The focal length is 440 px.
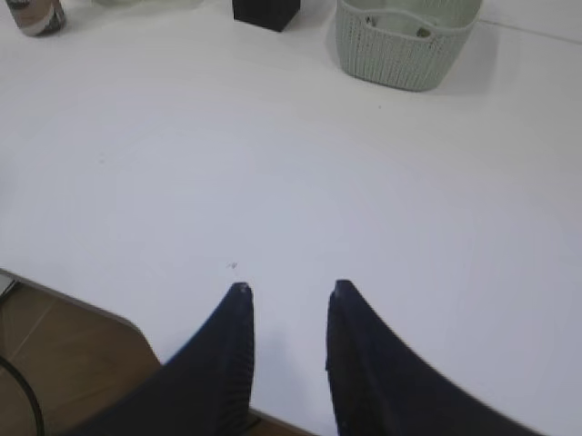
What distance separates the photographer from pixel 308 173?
0.443 m

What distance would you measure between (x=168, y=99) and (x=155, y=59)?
0.078m

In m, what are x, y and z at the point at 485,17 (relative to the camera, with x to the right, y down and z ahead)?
(0.274, -0.261, 0.640)

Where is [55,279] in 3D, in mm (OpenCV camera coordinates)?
(-191, 63, 363)

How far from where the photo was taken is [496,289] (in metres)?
0.374

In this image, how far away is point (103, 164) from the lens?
0.438 meters

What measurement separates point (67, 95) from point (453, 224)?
0.429 metres

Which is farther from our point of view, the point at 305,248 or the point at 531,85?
the point at 531,85

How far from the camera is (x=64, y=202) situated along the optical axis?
40.9cm

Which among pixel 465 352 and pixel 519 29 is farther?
pixel 519 29

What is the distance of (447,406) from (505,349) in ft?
1.056

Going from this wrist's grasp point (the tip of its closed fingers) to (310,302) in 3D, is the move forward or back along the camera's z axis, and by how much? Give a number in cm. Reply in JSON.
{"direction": "forward", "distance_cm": 23.9}

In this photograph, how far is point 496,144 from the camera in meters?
0.480

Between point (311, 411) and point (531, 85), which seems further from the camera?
point (531, 85)

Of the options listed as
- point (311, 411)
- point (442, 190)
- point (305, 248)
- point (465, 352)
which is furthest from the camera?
point (442, 190)

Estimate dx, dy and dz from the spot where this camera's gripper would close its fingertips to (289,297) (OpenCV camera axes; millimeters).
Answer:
(-1, 53, 241)

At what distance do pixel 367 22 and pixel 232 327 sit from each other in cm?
44.9

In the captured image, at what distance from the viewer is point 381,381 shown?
0.073m

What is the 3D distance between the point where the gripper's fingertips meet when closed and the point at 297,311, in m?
0.243

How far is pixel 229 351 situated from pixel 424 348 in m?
0.295

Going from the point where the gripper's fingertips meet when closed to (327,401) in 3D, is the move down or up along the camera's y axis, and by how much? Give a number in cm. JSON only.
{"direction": "down", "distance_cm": 11.6}

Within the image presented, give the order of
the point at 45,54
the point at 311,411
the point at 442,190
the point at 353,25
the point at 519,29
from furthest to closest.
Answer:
the point at 519,29 > the point at 45,54 > the point at 353,25 > the point at 442,190 > the point at 311,411

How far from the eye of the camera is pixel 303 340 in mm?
341

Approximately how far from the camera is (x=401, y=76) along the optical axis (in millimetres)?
511

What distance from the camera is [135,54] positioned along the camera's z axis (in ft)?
1.798

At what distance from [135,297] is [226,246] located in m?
0.083

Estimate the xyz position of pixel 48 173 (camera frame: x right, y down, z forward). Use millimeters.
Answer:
(-232, -26, 429)
